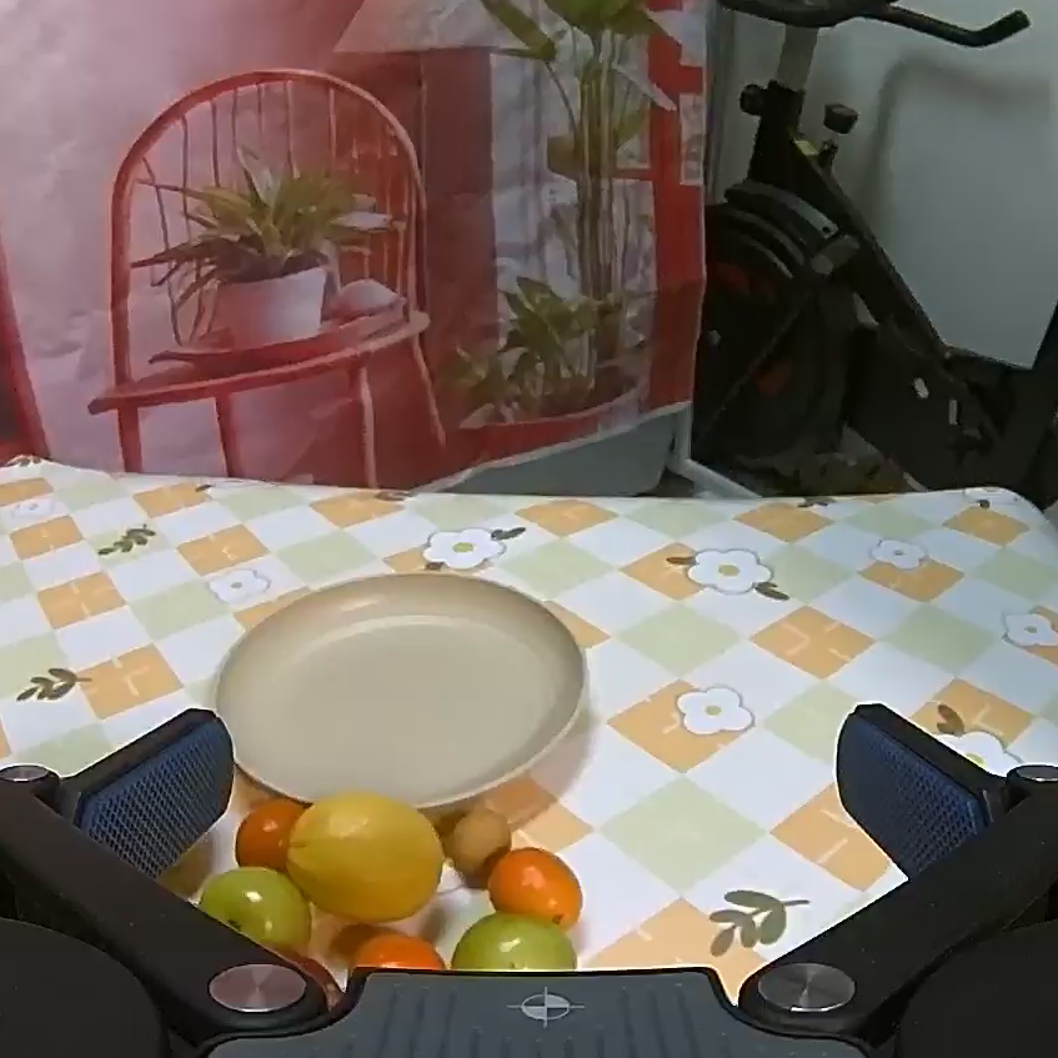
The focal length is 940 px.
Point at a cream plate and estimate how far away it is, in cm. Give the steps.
Location: (421, 691)
Opposite edges: (215, 690), (583, 690)
Span in the image = 583 - 215 = 368 px
Real span: about 19.6 cm
Distance = focal length * real span / span in the image = 940 * 19.6 / 368 = 50.1 cm
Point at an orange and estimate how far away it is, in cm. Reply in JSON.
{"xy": [531, 882], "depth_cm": 34.9}
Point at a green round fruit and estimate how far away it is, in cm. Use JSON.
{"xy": [504, 938], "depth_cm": 31.3}
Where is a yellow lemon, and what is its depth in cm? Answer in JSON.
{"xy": [359, 855], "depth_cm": 34.3}
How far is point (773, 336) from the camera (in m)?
1.495
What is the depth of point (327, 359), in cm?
117.3
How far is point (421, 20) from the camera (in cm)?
106.0
